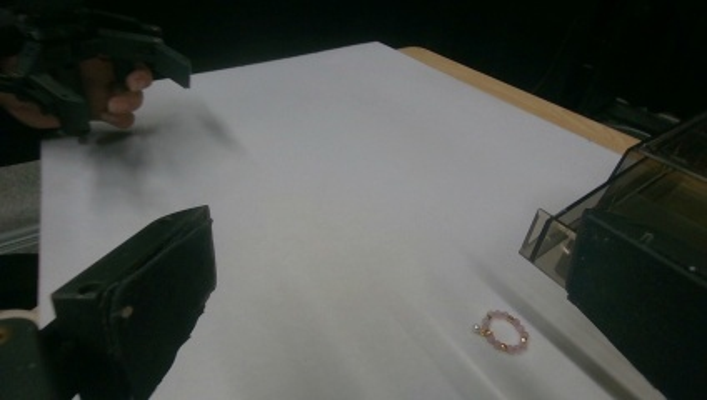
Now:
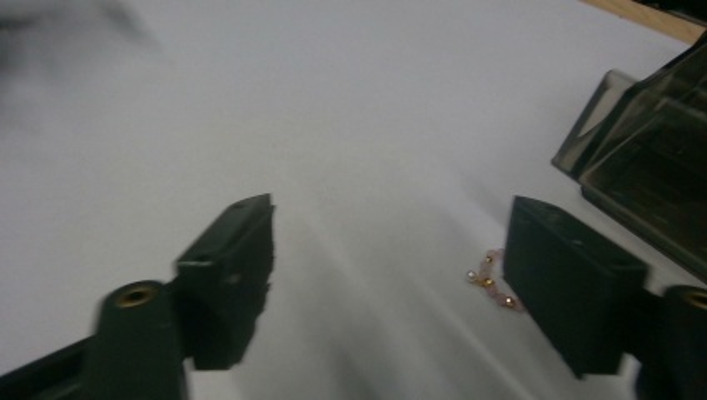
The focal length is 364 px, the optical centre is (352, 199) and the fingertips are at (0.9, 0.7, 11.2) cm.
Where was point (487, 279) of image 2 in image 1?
[487, 330]
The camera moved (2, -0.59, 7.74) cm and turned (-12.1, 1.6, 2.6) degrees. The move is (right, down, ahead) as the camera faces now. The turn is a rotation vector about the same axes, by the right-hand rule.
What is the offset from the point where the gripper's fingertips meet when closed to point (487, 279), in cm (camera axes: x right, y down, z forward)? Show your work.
Match in image 1: (487, 330)
Lens distortion: small
With the camera's turn undone = (487, 330) rotated by (12.1, -1.6, -2.6) degrees = (473, 242)
Shift in y = 242 − 279 = -37 px
Pixels from centre = 242 − 199 = 43 px
Depth = (focal length × move down − pixels from centre × move ahead) / shift = (364 × (-0.59) − 43 × 7.74) / (-37) = (-214.76 − 332.82) / (-37) = -547.58 / (-37) = 14.8 cm
Right of the camera = (x − centre x) × depth / focal length = (487 − 352) × 14.8 / 364 = 5.5 cm
Down from the camera = (y − centre y) × depth / focal length = (279 − 199) × 14.8 / 364 = 3.3 cm
Offset = (right, down, depth) − fingertips = (5.5, 3.3, 14.8) − (0.9, 0.7, 11.2) = (4.6, 2.6, 3.6) cm
Would closing now pinch that exact spot? no
